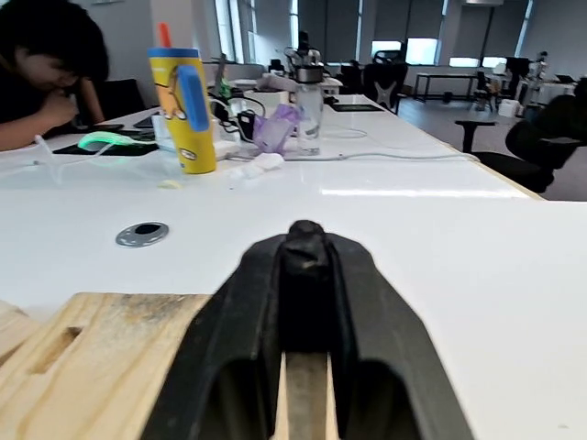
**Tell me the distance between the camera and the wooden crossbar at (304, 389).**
3.3in

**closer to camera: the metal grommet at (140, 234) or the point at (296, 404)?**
the point at (296, 404)

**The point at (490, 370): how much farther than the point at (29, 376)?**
1.2in

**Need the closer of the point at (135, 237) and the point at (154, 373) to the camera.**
the point at (154, 373)

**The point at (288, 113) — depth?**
24.3in

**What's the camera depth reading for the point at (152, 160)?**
22.8in

